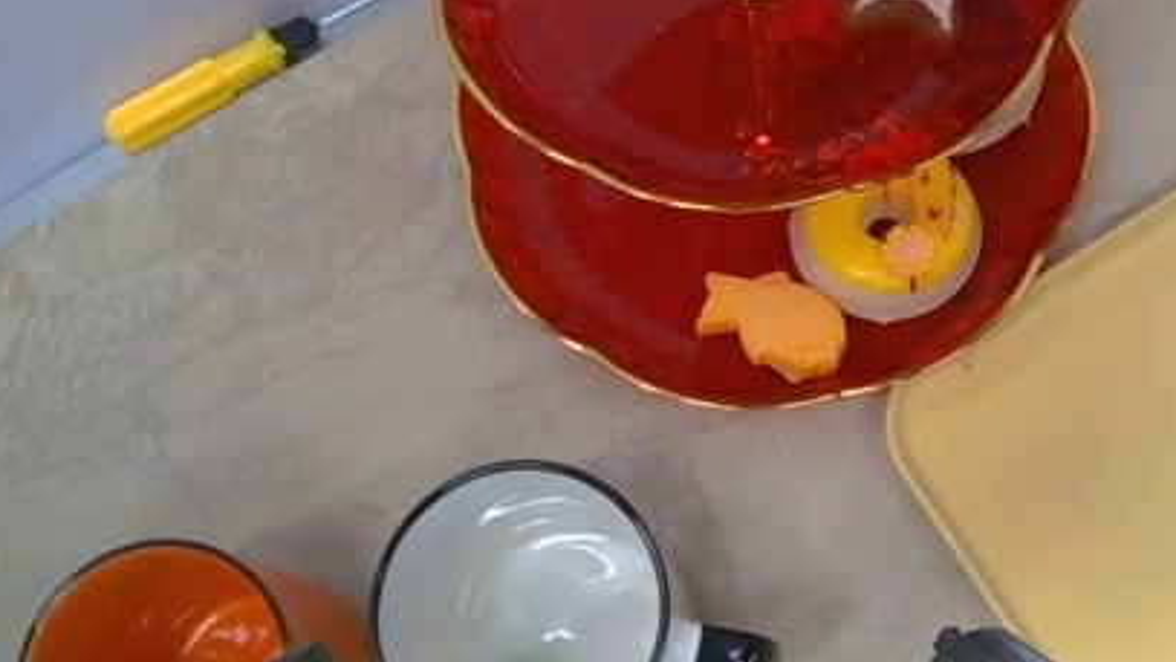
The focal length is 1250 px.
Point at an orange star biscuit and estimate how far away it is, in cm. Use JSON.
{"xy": [778, 319], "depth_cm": 45.1}
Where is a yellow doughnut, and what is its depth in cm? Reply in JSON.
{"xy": [885, 241], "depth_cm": 44.6}
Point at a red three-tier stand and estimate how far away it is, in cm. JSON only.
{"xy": [634, 62], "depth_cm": 36.6}
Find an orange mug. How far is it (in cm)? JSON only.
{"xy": [148, 646], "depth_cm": 43.0}
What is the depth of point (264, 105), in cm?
51.9
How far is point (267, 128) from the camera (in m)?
0.516
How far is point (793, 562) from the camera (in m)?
0.452
